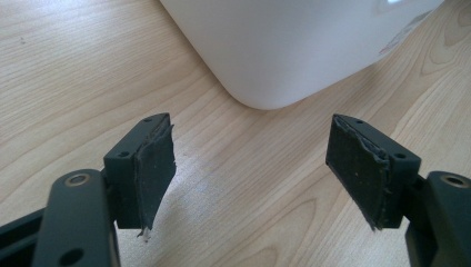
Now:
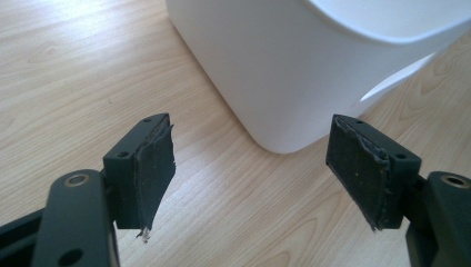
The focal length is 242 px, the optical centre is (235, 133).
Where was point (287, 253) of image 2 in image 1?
[273, 249]
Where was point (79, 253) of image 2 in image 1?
on the gripper
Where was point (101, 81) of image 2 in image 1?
[11, 14]
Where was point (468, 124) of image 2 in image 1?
out of view
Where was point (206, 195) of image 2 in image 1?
hidden
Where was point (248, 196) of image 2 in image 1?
[217, 168]
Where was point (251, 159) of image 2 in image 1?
[224, 119]
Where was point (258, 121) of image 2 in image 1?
[230, 59]
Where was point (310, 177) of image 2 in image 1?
[307, 143]
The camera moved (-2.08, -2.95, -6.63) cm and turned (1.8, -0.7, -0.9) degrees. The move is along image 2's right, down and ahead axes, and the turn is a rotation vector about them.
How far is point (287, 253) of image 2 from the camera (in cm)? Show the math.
Match in image 1: (273, 249)
Lens distortion: small
Without the rotation = (273, 249) rotated by (-1.8, 0.7, 0.9) degrees = (275, 259)
Parallax in x = 275 - 287 = -12 px
Pixels from centre = 275 - 235 = 40 px
Depth = (focal length * move right - pixels from centre * move ahead) / parallax = (242 * (-2.08) - 40 * (-6.63)) / (-12) = (-503.36 - (-265.2)) / (-12) = -238.16 / (-12) = 19.8 cm
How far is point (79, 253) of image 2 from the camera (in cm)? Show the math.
Match in image 1: it moves with the camera, so can't triangulate
Depth: about 4.8 cm
